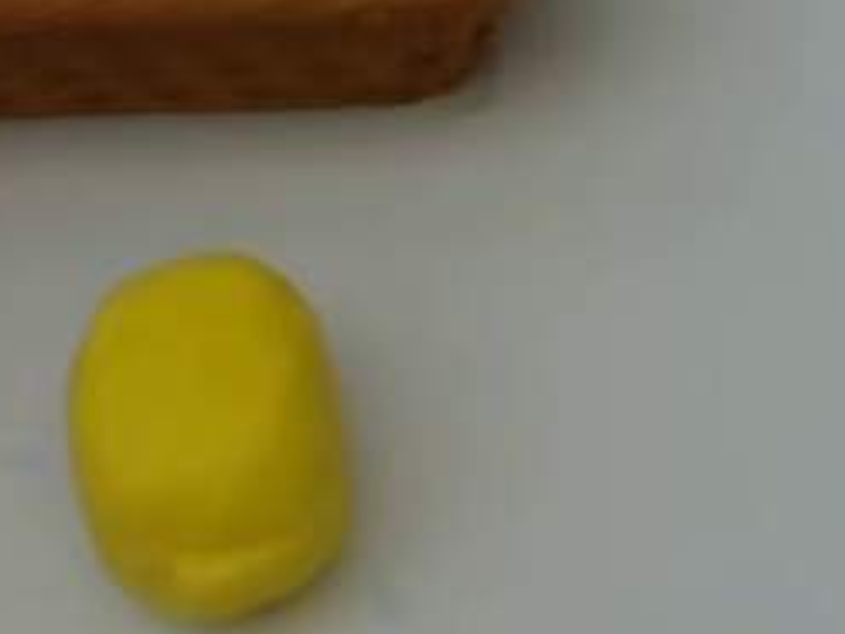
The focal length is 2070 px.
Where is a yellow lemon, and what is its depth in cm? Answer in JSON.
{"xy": [206, 438], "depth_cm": 41.0}
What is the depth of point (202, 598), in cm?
42.2
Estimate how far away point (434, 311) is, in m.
0.501
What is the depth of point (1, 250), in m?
0.527
